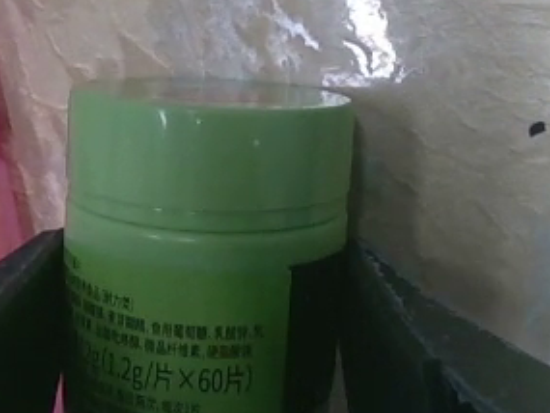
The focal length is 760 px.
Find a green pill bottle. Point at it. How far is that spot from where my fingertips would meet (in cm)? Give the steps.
Where the fingertips would meet: at (204, 252), depth ≈ 14.8 cm
Green pill bottle: at (209, 184), depth ≈ 10.9 cm
Ahead = object depth - fingertip depth = 10.9 - 14.8 = -3.9 cm
Right of the fingertips ≈ 0.3 cm
Down from the fingertips ≈ -1.6 cm
Total distance = √(ahead² + right² + down²) = √((-3.9)² + 0.3² + (-1.6)²) = 4.2 cm
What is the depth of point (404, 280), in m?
0.115
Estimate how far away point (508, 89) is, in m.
0.138
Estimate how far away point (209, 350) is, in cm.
11.2
